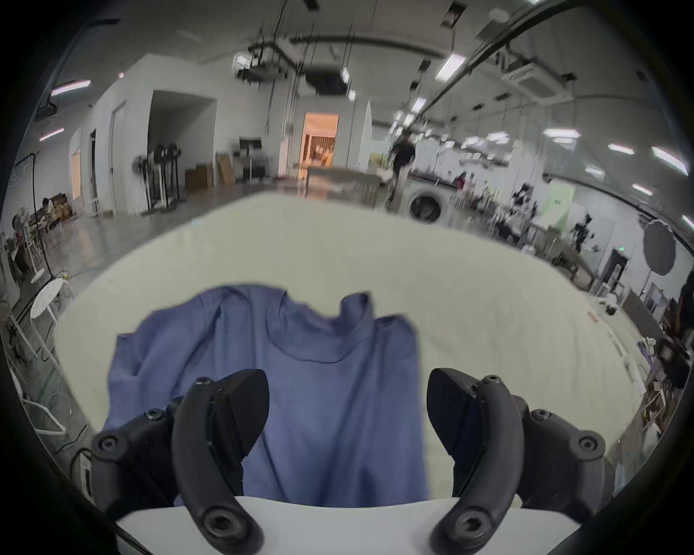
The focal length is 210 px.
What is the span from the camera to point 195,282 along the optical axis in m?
0.33

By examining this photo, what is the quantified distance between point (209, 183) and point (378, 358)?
18.181 feet

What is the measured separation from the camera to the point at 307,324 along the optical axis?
0.28m

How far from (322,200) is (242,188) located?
4.22 metres

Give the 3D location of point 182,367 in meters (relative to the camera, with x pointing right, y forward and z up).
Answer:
(-0.209, 0.187, -0.114)

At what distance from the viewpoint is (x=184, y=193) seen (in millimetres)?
3515

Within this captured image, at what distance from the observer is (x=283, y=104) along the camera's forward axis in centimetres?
457.3

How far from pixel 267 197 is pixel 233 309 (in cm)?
86.6

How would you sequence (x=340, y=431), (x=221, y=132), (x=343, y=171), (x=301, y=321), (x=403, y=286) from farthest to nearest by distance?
(x=221, y=132)
(x=343, y=171)
(x=403, y=286)
(x=301, y=321)
(x=340, y=431)

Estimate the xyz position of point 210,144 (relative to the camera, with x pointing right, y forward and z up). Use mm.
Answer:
(-3338, 3552, 3249)

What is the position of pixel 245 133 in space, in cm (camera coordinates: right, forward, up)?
(-292.1, 444.4, 413.2)

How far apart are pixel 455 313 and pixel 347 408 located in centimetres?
30.0

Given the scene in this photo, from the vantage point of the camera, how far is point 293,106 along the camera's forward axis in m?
4.95

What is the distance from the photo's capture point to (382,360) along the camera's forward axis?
25.1cm

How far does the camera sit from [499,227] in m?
4.03

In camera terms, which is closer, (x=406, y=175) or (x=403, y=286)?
(x=403, y=286)

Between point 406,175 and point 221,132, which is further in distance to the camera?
point 221,132

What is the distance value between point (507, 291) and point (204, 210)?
11.445ft

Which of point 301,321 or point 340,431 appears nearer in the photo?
point 340,431

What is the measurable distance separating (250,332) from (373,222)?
0.70 meters

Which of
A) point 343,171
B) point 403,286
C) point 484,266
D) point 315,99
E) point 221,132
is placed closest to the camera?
point 403,286

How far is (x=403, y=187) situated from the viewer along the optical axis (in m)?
1.92

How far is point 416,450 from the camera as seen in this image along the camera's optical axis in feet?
0.53
